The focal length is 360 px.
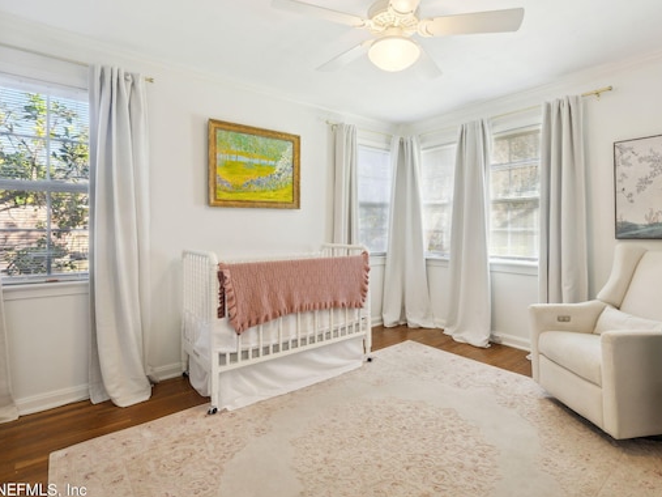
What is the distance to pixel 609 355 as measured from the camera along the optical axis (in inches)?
68.1

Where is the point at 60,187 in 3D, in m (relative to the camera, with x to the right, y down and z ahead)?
(-1.78, -0.41, 2.56)

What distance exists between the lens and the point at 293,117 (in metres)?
3.52

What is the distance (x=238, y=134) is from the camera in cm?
316

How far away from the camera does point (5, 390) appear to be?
234 cm

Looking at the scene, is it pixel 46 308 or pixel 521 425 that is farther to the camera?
pixel 46 308

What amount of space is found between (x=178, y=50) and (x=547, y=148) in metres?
3.02

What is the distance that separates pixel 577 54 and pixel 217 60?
2.67 metres

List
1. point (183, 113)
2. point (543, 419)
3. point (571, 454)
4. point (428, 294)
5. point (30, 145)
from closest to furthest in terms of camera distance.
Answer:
point (571, 454)
point (543, 419)
point (30, 145)
point (183, 113)
point (428, 294)

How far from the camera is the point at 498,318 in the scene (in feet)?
11.5

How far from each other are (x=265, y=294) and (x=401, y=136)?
2868 mm

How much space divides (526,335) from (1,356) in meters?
3.89

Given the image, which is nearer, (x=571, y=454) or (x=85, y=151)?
(x=571, y=454)

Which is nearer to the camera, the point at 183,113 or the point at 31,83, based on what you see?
the point at 31,83

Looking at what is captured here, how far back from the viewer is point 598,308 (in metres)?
2.33

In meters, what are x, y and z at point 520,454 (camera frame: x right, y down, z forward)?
(0.95, 1.03, 1.77)

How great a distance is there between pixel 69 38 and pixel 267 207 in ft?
5.72

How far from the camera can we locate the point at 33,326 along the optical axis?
2.46m

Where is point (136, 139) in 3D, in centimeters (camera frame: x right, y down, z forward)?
(-134, -77, 263)

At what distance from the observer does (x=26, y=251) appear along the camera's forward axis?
248 cm

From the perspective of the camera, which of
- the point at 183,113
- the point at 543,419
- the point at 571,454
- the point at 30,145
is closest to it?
the point at 571,454

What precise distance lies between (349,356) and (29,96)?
2.83 m

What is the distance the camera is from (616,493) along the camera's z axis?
4.84 ft
